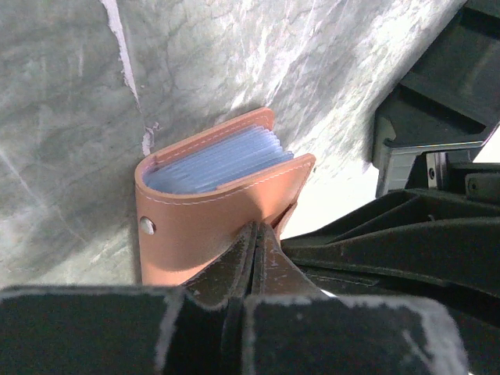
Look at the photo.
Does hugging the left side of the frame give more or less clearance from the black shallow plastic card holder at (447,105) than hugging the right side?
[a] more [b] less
a

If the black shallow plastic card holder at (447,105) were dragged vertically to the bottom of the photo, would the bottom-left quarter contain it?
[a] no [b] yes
a

